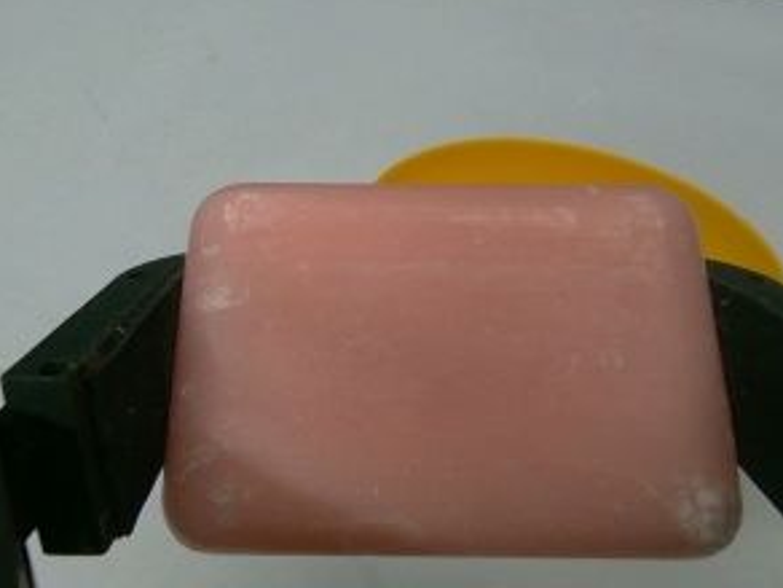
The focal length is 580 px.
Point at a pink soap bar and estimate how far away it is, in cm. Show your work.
Location: (449, 390)
Edges: (178, 370), (719, 370)
Size in the image = 719 - 178 = 541 px
Actual size ≈ 7.4 cm
Depth = focal length * actual size / size in the image = 580 * 7.4 / 541 = 7.9 cm
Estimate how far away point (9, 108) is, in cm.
35.2
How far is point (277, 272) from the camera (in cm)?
8.3
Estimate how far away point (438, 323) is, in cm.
7.9
